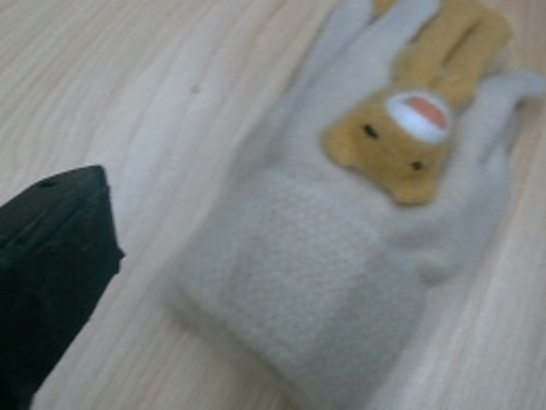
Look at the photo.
Prompt: Any idea how wide the cuff at pixel (326, 285) is?
Response: 76 millimeters.

Prompt: camera to the cuff at pixel (326, 285) distance pls
Response: 141 millimeters.

